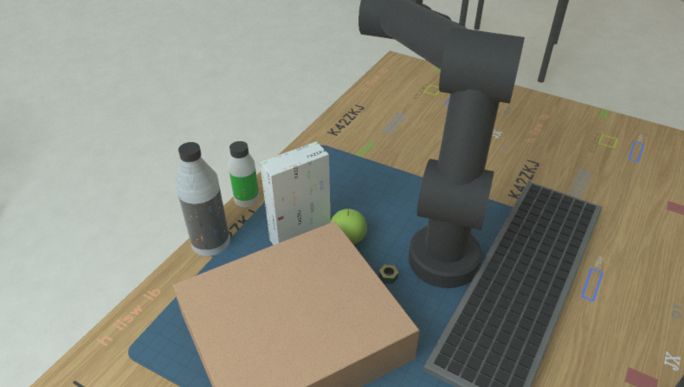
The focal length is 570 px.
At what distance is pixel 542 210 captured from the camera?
3.156ft

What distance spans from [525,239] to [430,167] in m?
0.241

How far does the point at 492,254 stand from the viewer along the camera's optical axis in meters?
0.889

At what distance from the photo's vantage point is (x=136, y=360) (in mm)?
769

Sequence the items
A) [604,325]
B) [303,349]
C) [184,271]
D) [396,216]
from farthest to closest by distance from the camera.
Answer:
[396,216]
[184,271]
[604,325]
[303,349]

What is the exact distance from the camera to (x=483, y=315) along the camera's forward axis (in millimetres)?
801

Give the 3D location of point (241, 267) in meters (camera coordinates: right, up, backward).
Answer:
(-0.142, -0.105, -0.799)

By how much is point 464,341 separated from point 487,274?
129mm

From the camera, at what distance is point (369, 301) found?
0.756 m

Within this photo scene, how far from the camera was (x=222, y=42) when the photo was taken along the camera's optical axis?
2771 mm

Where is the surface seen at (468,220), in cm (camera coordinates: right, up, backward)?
(17.1, -3.6, -76.8)

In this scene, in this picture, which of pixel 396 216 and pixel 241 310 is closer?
pixel 241 310

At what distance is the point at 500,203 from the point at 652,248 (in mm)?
247

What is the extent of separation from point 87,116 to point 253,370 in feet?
6.385

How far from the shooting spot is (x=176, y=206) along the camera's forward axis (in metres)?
1.916

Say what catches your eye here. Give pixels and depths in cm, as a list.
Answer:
- bottle [201, 203]: 83.1 cm
- keyboard [515, 298]: 82.3 cm
- nut [390, 270]: 87.6 cm
- box [295, 322]: 73.2 cm

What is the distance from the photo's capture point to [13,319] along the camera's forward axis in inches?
62.18

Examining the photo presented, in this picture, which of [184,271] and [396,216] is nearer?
[184,271]
